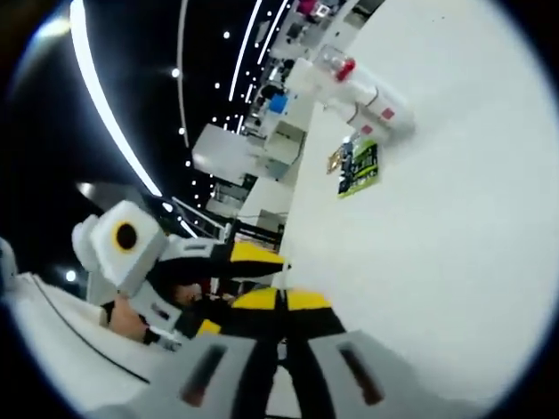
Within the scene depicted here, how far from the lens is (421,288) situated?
132 mm

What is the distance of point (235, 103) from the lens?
16.204 feet

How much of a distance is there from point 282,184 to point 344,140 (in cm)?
184.1

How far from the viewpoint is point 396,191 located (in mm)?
213

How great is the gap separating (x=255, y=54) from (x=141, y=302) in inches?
245.25

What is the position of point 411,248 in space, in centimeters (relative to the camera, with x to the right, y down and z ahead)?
(14.4, 4.4, 16.4)

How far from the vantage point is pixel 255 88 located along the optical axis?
457.7 centimetres

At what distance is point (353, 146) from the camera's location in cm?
35.5

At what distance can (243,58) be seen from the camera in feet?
13.244

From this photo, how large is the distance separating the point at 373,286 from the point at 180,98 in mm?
3884

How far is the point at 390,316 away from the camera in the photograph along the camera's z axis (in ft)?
0.503

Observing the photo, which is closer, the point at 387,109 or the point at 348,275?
the point at 387,109

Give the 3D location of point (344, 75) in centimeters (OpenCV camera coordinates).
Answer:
(8.5, -17.5, 18.6)

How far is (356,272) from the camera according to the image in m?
0.239

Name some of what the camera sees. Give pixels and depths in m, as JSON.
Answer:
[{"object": "bottles", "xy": [361, 93], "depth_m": 0.185}, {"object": "green sachet", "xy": [356, 166], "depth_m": 0.322}]

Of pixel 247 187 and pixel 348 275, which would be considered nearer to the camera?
pixel 348 275

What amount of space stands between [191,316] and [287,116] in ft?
10.059

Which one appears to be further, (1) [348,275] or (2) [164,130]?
(2) [164,130]
